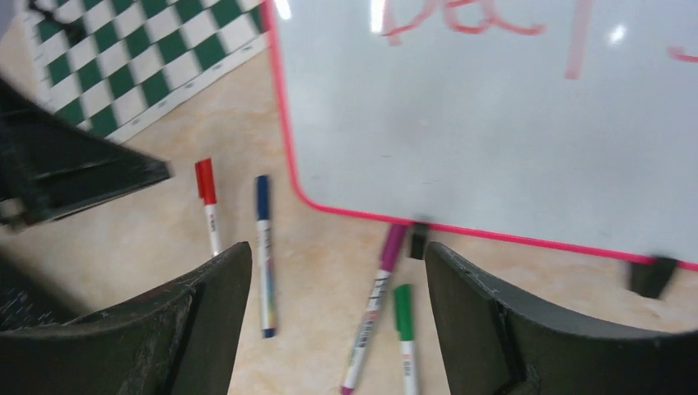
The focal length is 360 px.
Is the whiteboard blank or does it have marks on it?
It has some marks drawn near the top of the view.
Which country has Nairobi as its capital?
Kenya
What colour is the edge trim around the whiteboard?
Pinkish red
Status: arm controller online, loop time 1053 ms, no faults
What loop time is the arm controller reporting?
1053 ms
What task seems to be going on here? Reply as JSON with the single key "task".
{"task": "picking up or sorting markers beside a whiteboard"}
How far left or right of the fingertips is the purple marker near (379, 296) (millimeters)? Reply in plain English.
With respect to the gripper tips, the lateral displacement of the purple marker near (379, 296) is 27 mm to the right.
